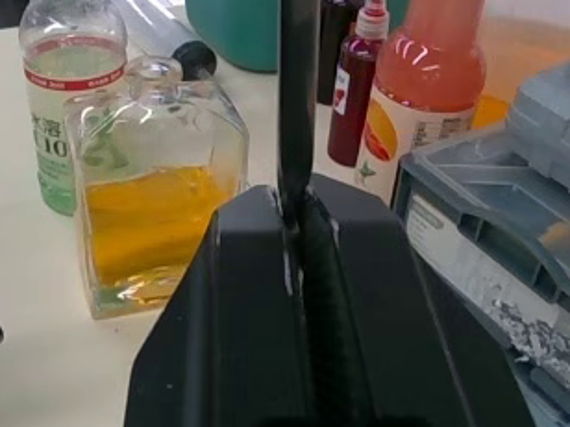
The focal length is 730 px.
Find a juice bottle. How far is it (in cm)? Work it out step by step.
Location: (430, 71)
Endpoints: (384, 49), (484, 82)
Apparent size = sqrt((484 - 384)**2 + (82 - 49)**2) = 105 px
True size ~ 5.9 cm
Distance = focal length * true size / apparent size = 730 * 5.9 / 105 = 41.0 cm
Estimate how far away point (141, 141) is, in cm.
36.6
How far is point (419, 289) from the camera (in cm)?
6.9
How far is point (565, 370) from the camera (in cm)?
32.0
